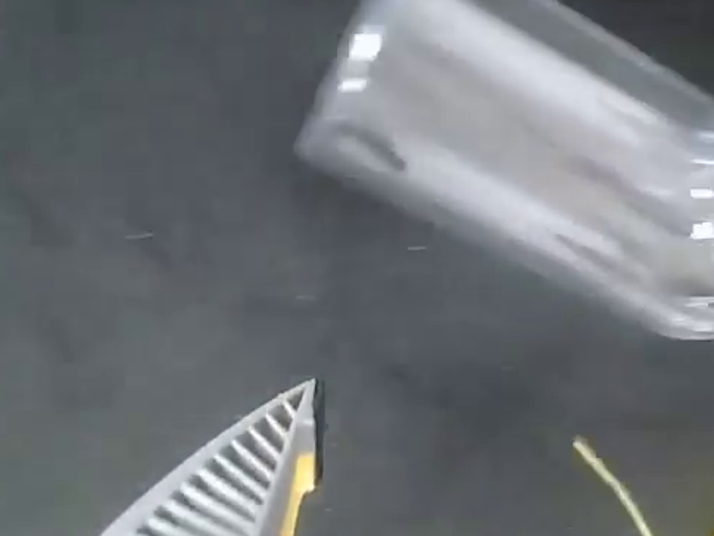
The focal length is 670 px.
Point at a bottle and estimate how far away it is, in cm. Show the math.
Location: (482, 106)
Edge pixels: (550, 277), (655, 63)
Span in pixels = sqrt((655 - 550)**2 + (277 - 63)**2) = 238 px
Physical span ~ 5.1 cm
Depth = focal length * physical span / span in pixels = 670 * 5.1 / 238 = 14.4 cm
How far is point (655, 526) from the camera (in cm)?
18.7
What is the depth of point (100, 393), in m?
0.185
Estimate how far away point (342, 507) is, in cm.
19.5
